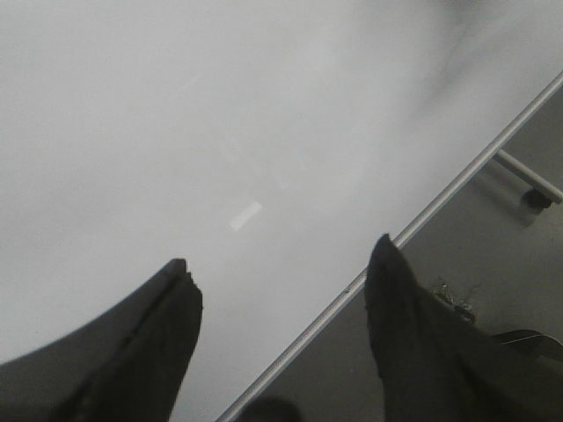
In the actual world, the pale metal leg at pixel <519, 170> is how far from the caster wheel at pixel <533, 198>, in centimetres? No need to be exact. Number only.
9
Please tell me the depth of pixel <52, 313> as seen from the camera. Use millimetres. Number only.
283
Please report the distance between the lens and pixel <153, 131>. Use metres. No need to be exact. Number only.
0.28
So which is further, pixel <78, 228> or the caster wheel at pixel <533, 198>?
caster wheel at pixel <533, 198>
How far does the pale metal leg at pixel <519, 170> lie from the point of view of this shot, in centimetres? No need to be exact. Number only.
115
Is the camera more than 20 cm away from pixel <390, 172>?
Yes
